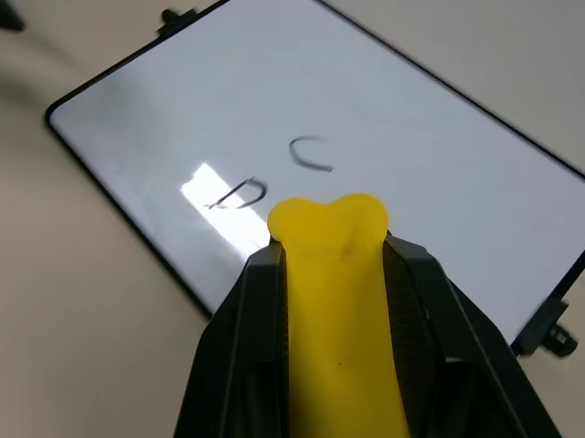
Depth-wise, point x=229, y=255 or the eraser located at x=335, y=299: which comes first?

The eraser located at x=335, y=299.

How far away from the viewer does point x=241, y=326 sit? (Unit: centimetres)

About 6.6 cm from the camera.

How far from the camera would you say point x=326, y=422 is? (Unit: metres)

0.080 m from the camera.

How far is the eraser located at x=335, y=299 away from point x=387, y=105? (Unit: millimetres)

They're about 175 mm apart.

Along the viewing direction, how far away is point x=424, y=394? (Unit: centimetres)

That's 6.6 cm.

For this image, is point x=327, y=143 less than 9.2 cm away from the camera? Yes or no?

No.

